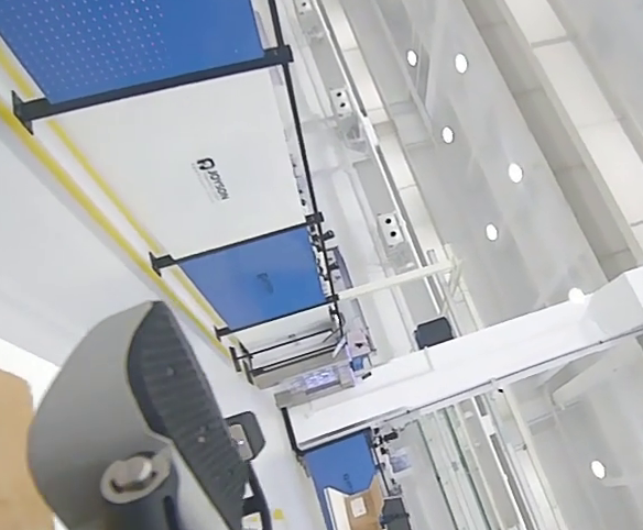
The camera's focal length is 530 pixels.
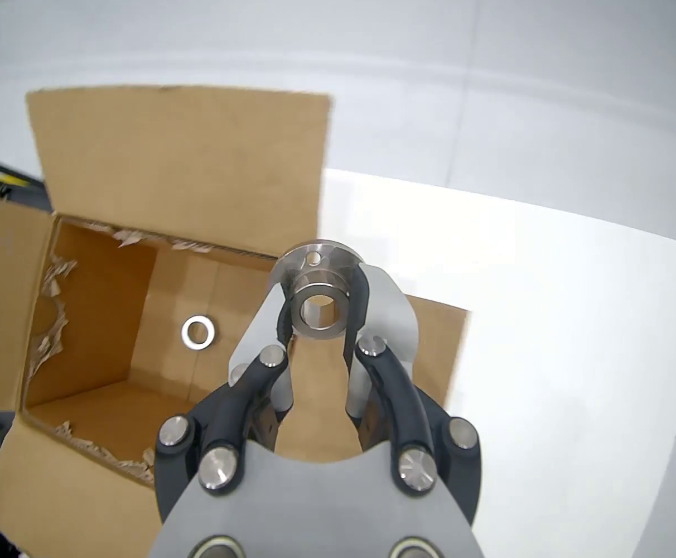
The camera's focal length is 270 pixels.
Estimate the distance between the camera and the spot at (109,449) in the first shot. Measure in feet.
0.3 feet
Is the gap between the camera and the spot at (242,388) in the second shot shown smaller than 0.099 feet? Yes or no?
No
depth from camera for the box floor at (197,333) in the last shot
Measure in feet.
1.3 feet
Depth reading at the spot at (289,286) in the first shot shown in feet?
13.9 feet
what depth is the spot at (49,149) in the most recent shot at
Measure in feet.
0.8 feet
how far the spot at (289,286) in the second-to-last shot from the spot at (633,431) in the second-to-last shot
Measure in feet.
14.4 feet
